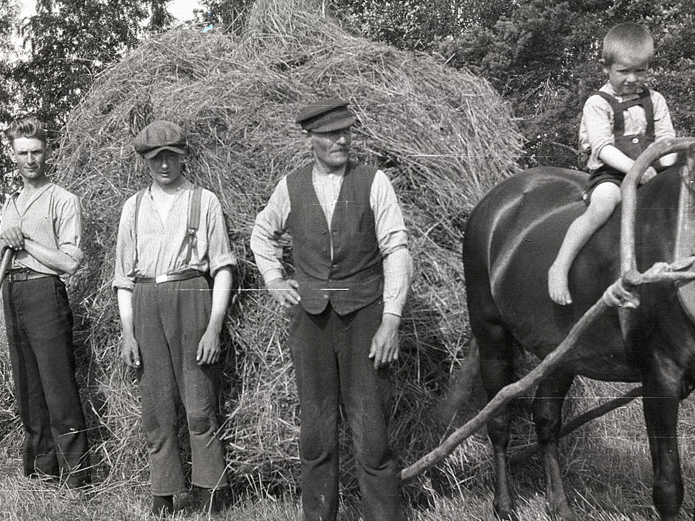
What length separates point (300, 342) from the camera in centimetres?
417

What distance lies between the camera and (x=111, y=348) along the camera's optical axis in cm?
528

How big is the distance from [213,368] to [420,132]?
1.85 meters

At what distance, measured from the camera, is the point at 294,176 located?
4211 millimetres

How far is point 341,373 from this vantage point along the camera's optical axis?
13.7 feet

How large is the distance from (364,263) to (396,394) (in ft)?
3.38

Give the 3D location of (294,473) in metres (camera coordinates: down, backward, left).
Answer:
(1.23, -4.86, 0.31)

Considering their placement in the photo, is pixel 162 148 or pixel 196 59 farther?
pixel 196 59

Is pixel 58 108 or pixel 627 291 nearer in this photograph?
pixel 627 291

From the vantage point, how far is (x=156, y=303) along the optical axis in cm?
469

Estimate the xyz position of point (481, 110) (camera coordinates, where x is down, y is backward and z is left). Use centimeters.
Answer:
(-96, -544, -86)

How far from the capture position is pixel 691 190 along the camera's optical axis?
10.6 feet

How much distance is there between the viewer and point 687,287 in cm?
322

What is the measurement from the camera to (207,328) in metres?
4.68

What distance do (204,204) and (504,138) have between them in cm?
203

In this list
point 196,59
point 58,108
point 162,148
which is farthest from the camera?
point 58,108

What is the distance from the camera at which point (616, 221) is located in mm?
3914

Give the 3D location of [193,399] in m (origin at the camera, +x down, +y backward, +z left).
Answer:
(0.78, -4.69, 0.86)

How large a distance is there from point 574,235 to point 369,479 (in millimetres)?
1562

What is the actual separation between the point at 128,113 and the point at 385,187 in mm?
2193

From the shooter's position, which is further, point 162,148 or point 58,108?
point 58,108

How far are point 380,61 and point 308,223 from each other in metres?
1.83

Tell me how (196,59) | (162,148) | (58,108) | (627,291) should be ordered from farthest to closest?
(58,108) > (196,59) > (162,148) > (627,291)
